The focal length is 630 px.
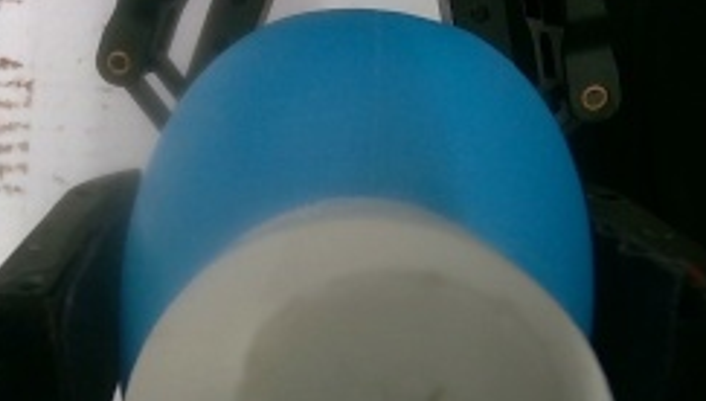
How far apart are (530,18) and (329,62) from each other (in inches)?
3.13

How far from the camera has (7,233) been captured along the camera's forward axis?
0.32 metres

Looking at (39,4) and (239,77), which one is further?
(39,4)

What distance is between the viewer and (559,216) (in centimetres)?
7.0

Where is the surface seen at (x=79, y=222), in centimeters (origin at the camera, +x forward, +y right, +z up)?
(8.1, -3.7, -0.3)

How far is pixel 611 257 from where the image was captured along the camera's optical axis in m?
0.08

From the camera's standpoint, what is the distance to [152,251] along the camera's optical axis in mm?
65

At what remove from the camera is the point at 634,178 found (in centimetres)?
37.8

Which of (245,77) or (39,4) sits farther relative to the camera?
(39,4)

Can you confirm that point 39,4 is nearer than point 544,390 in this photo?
No

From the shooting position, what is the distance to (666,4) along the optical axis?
0.38 m

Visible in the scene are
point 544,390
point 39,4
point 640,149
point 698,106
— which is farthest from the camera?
point 640,149

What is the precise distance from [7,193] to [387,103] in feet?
1.02

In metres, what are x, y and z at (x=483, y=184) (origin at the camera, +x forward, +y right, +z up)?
(0.064, 0.013, 0.002)

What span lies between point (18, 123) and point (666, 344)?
1.054 feet

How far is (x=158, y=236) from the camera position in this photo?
66 millimetres

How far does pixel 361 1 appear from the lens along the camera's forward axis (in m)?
0.32

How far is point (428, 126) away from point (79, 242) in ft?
0.15

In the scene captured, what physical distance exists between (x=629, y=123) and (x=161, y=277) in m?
0.37

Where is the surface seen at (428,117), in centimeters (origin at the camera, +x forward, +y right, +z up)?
(6.4, 0.7, 0.8)

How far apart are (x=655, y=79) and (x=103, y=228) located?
36.1cm

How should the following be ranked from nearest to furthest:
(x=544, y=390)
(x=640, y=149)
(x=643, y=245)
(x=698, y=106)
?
(x=544, y=390) → (x=643, y=245) → (x=698, y=106) → (x=640, y=149)

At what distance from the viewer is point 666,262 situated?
0.08 meters
